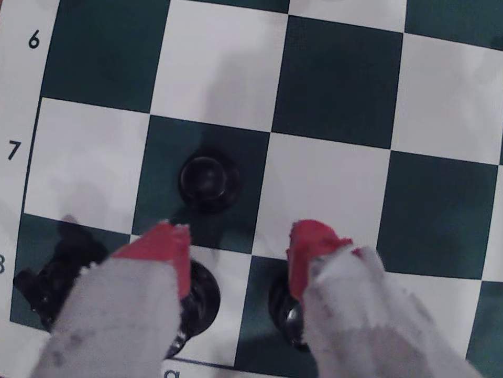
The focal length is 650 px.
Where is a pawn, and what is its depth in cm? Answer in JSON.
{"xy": [208, 180], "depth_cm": 17.9}
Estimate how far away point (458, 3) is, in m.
0.193
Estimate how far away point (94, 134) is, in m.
0.194
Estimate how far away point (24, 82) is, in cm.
19.6
